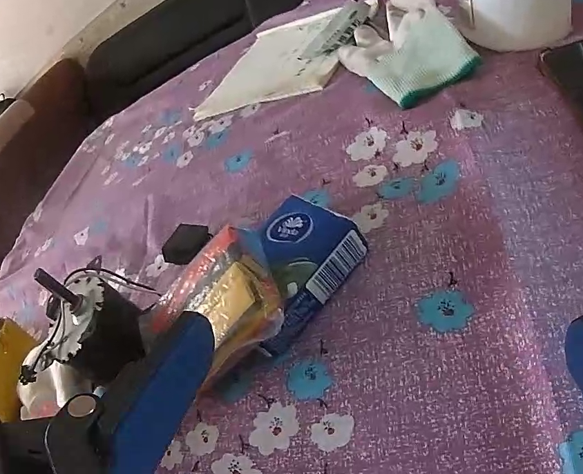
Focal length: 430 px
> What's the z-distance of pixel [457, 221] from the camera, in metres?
Depth: 0.189 m.
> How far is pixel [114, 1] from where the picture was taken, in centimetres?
Pixel [114, 1] sits about 156.1 cm away.
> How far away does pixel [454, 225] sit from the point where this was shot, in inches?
It's roughly 7.4 in from the lens.
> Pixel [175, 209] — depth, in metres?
I'd say 0.348 m.
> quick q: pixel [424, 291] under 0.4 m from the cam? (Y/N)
Y
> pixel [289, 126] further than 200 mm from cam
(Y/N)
Y
